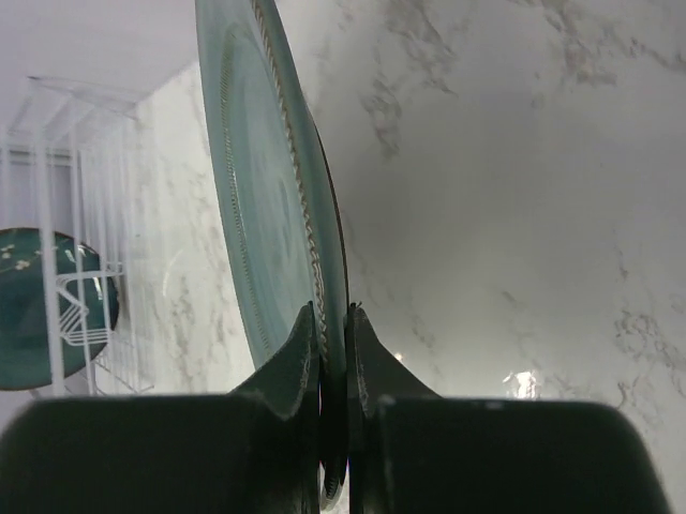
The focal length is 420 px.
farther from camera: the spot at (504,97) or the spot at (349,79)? The spot at (349,79).
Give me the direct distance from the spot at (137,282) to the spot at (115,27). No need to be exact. Approx. 34 centimetres.
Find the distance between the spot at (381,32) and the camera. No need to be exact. Approx. 25 centimetres.
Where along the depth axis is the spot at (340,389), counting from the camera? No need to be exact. Approx. 10 centimetres.
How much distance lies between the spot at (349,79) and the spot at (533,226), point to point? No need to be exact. Approx. 15 centimetres.
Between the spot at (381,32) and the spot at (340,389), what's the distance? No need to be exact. Approx. 22 centimetres.
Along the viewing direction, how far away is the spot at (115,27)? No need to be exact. Approx. 35 centimetres.
